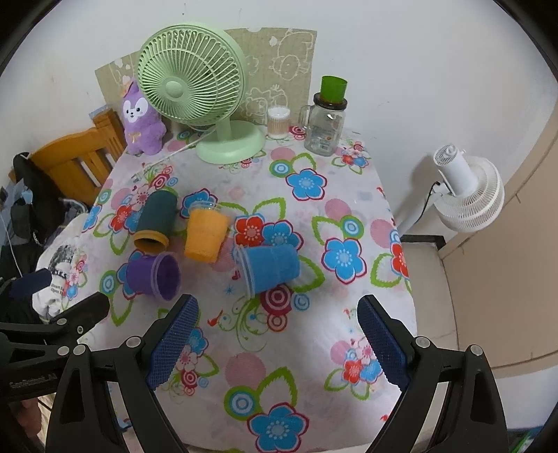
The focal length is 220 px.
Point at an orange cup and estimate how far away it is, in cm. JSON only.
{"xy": [208, 224], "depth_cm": 31.0}
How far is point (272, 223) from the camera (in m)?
0.382
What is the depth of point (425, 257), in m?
1.165
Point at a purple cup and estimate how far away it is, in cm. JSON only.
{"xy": [153, 276], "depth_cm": 25.6}
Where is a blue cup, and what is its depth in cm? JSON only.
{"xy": [266, 266], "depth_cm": 27.7}
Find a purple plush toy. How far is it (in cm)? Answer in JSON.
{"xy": [144, 128], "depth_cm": 41.7}
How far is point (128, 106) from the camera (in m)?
0.375
